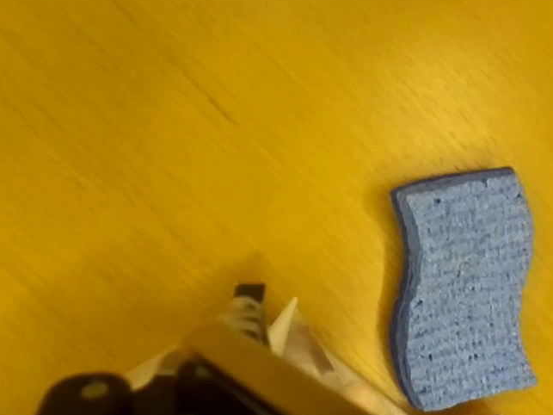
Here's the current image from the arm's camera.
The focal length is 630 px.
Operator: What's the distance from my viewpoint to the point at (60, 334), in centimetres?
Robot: 29.2 cm
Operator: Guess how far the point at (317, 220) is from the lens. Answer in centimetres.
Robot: 30.4 cm
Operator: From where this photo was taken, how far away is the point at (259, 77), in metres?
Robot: 0.297 m
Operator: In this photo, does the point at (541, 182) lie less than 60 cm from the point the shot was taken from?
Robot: Yes
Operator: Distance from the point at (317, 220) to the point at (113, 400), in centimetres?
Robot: 20.9 cm
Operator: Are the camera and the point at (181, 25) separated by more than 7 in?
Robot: Yes
